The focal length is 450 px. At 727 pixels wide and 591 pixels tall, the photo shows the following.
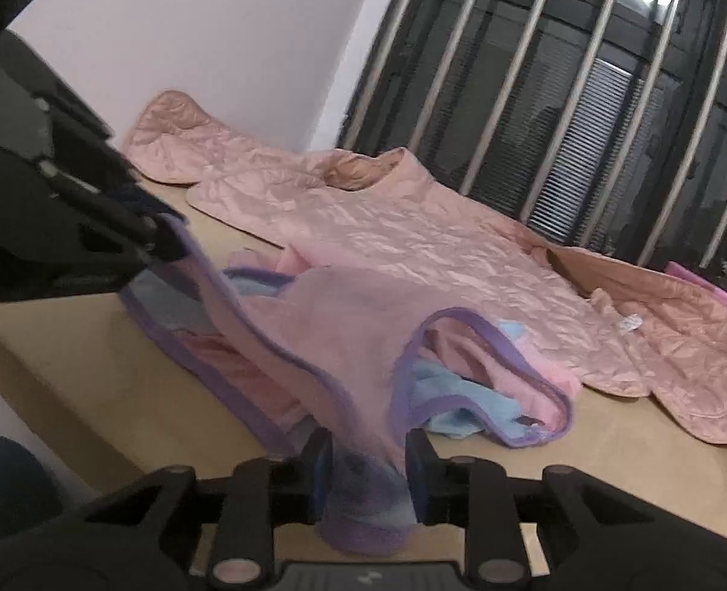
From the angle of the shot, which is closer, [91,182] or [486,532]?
[486,532]

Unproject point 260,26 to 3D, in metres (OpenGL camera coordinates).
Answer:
(-0.183, 0.485, -0.691)

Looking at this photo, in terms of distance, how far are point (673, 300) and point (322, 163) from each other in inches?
23.42

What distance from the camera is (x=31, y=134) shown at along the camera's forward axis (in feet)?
0.400

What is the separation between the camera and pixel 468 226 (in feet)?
2.747

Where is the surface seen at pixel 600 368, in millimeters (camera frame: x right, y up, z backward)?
(230, -67, -390)

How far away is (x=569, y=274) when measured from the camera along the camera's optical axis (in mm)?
732

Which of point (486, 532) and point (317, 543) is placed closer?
point (486, 532)

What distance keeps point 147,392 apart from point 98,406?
25mm

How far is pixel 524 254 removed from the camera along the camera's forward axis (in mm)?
796

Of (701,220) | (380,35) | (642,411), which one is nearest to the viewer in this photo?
(642,411)

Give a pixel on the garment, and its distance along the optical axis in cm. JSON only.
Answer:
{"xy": [348, 330], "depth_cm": 21.6}

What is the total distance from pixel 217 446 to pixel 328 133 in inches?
39.61

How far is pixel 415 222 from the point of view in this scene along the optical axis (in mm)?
697

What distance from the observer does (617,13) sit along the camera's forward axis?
2.445ft

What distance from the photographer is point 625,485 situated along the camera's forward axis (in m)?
0.233

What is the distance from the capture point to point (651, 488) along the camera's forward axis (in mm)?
237

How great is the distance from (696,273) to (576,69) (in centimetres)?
49.9
